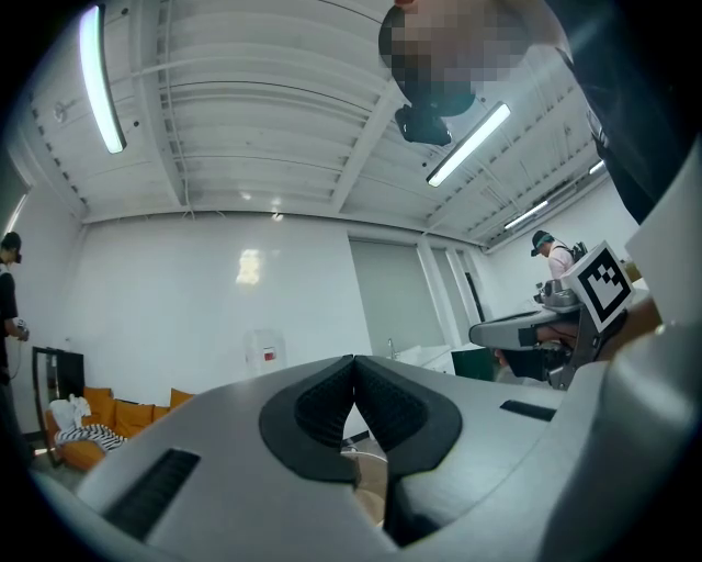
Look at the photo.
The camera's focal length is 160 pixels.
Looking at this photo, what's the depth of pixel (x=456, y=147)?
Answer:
1.30m.
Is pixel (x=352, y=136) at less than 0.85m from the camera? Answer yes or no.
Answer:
No.
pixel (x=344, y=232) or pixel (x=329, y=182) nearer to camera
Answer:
Pixel (x=329, y=182).
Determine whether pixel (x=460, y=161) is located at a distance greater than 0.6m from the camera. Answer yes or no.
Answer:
Yes.
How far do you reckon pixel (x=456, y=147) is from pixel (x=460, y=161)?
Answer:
0.19m.
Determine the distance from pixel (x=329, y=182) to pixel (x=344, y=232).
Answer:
0.73m.
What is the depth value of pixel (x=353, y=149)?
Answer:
1.51m.
